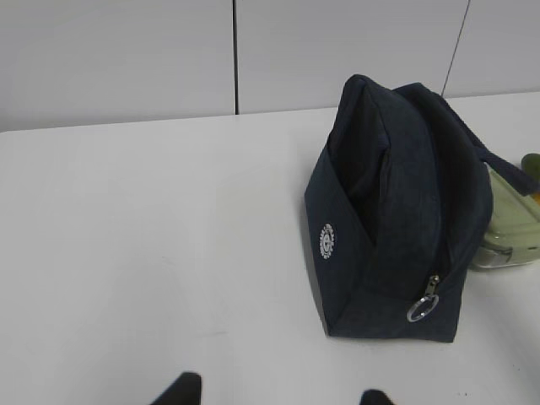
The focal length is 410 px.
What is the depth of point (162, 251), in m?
0.468
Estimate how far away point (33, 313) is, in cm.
41.0
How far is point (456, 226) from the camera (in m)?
0.311
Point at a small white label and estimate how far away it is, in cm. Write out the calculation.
Position in the image: (326, 240)
Edges: (327, 224), (327, 258)
Apparent span = 258 - 224 = 34 px
Actual span ~ 3.4 cm
Depth = focal length * actual span / apparent span = 410 * 3.4 / 34 = 41.0 cm
